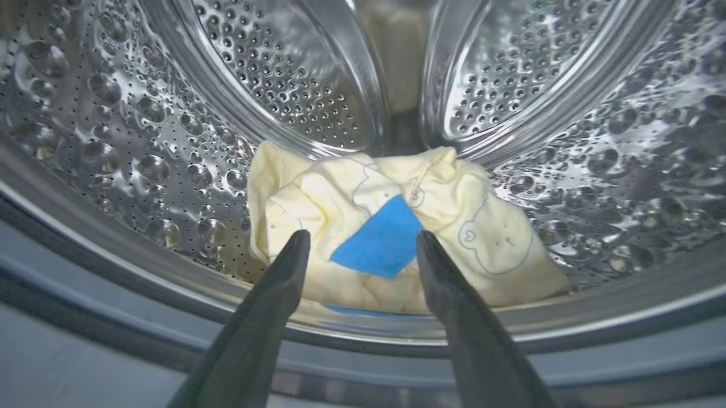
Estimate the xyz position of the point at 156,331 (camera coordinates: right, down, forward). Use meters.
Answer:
(-0.090, 0.058, 0.117)

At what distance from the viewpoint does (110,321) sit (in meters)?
0.108

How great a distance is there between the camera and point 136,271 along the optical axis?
126 mm

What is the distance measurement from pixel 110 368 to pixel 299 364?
7.4 cm

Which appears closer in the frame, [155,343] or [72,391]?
[72,391]

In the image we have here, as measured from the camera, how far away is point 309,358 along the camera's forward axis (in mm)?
132

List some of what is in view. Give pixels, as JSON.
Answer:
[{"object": "clothes", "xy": [482, 226]}]

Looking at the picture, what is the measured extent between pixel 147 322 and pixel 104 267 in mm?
31

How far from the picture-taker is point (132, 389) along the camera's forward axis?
9.8 cm

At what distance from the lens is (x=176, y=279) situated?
0.138 metres

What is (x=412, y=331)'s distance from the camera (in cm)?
14.2

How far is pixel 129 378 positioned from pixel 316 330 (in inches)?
3.04

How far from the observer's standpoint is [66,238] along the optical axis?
4.30 inches

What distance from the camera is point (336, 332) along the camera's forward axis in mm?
141

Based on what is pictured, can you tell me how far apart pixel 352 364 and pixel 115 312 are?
4.16 inches

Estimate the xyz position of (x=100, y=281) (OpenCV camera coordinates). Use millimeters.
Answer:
(-111, 35, 112)

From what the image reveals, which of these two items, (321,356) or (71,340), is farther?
(321,356)
